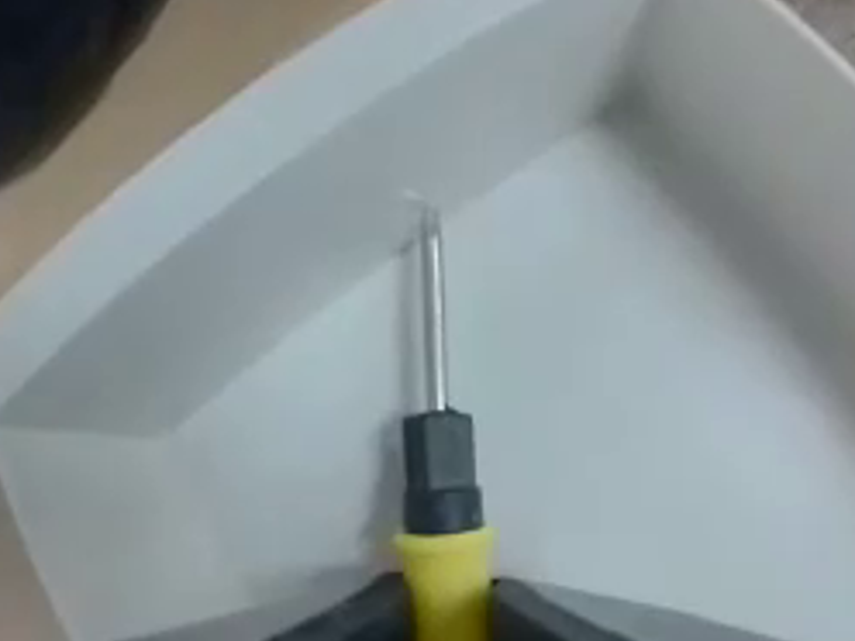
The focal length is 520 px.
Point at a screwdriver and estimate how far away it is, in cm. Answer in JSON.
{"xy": [449, 515], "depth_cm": 10.0}
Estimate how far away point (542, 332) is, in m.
0.128
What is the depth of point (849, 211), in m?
0.097
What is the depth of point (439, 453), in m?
0.116
